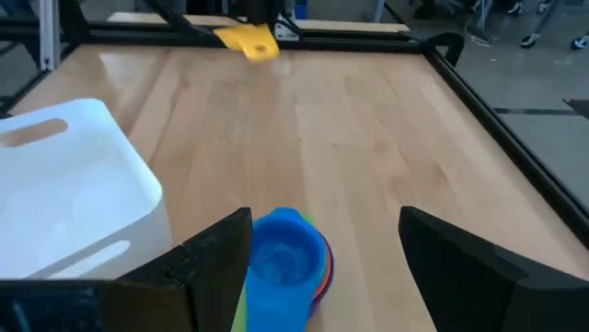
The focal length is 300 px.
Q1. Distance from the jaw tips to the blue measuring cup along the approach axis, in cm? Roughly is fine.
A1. 11 centimetres or so.

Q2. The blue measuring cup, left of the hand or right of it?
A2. The answer is left.

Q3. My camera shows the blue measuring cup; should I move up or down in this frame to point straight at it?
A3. Down, as the camera sees it.

